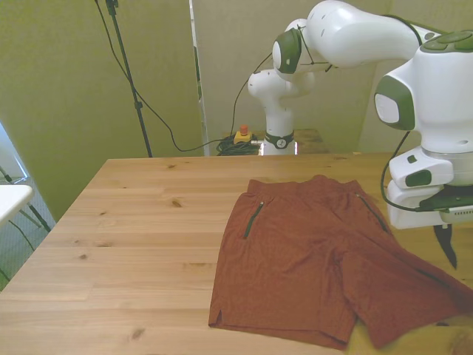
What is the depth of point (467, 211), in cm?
41.1
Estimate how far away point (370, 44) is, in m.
0.556
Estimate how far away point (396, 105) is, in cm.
41.1
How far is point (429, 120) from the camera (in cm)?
37.2
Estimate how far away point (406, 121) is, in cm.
41.0
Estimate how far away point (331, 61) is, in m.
0.612
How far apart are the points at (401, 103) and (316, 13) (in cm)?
33.7
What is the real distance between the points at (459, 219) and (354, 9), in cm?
42.8
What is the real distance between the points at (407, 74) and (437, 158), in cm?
12.0
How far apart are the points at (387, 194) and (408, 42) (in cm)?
28.8
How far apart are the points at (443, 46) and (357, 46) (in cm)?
25.0
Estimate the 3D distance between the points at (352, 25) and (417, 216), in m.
0.366
